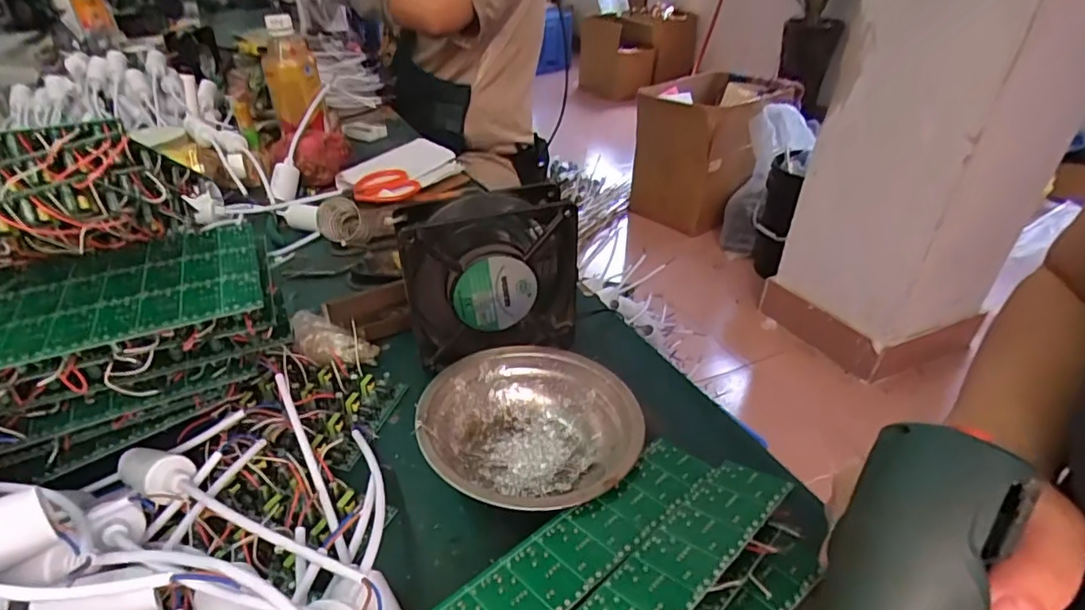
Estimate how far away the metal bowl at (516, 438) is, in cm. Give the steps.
Edges: (415, 428), (646, 428)
True size: about 13.9 cm
Size in the image = 646 - 415 = 231 px
Focal length: about 570 px
Depth = focal length * true size / size in the image = 570 * 13.9 / 231 = 34.3 cm
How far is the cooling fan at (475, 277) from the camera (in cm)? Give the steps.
Edges: (405, 291), (576, 260)
True size: about 12.6 cm
Size in the image = sqrt((576 - 405)^2 + (291 - 260)^2) = 174 px
Depth = focal length * true size / size in the image = 570 * 12.6 / 174 = 41.3 cm
